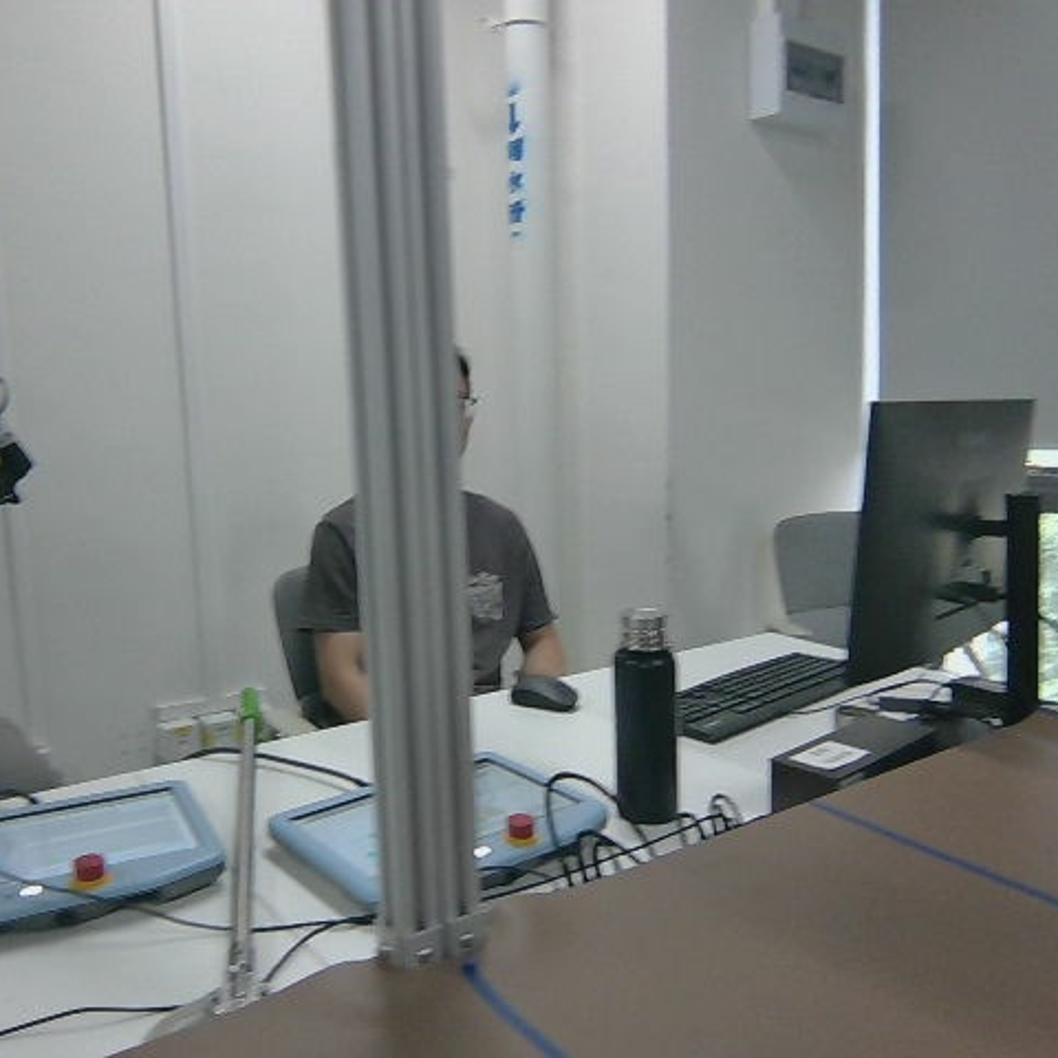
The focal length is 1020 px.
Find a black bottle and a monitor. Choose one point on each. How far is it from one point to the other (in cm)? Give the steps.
Black bottle: pixel (646, 726), depth: about 108.3 cm
Monitor: pixel (946, 461), depth: about 113.2 cm
Difference across the image: about 44.3 cm
Depth difference = 113.2 - 108.3 = 4.9 cm
Straight-line distance = sqrt(difference across the image^2 + depth difference^2) = sqrt(44.3^2 + 4.9^2) = 44.6 cm
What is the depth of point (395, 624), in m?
0.61
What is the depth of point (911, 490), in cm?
108.9
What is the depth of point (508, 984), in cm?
61.9
